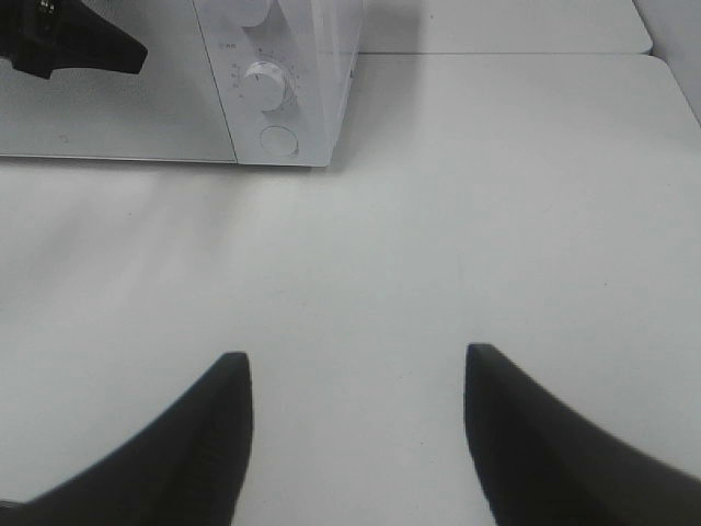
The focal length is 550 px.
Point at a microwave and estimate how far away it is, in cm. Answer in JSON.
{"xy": [195, 81], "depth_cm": 46.0}
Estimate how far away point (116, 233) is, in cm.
49.0
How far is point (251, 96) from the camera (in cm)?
44.9
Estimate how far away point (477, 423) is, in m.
0.112
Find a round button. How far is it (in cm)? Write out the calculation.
Location: (278, 141)
Edge pixels: (261, 141), (297, 141)
Span in the image = 297 - 261 = 36 px
Physical span: about 3.3 cm
Distance = focal length * physical span / span in the image = 550 * 3.3 / 36 = 50.4 cm
